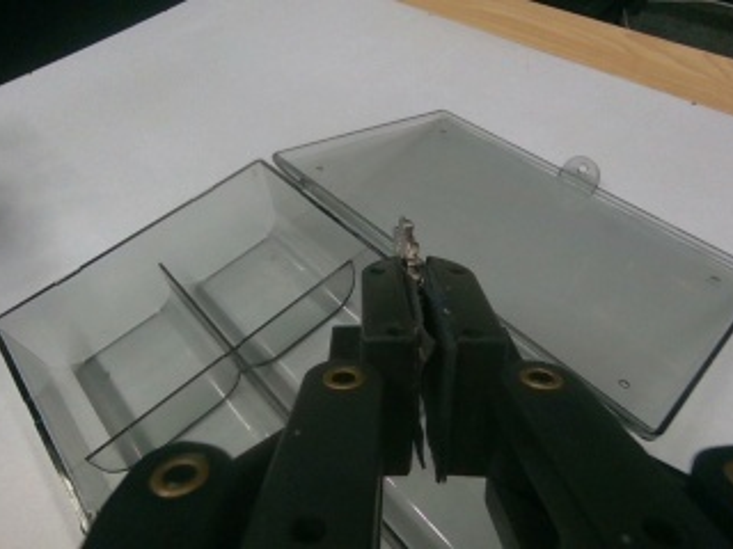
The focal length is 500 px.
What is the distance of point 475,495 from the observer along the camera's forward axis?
168mm

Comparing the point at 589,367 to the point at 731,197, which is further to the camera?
the point at 731,197

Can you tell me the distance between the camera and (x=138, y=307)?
0.223 meters

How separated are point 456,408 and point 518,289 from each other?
0.152m

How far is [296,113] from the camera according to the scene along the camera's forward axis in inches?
12.51

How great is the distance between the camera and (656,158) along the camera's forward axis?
261mm

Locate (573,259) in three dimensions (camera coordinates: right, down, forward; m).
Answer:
(0.094, -0.007, 0.226)

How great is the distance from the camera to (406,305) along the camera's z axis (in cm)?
8.9

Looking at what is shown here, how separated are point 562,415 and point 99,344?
0.696ft

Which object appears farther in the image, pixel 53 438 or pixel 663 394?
pixel 663 394

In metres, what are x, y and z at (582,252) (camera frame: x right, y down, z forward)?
(0.099, -0.010, 0.228)

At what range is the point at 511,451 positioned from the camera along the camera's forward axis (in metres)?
0.069

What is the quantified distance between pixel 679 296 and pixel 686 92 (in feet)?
0.634

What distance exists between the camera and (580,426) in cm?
6.1

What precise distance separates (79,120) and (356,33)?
0.684 feet

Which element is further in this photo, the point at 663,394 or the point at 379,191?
the point at 379,191

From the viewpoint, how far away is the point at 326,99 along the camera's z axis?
1.064ft

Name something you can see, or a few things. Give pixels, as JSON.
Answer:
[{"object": "clear smoke-grey plastic compartment box", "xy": [166, 309]}]
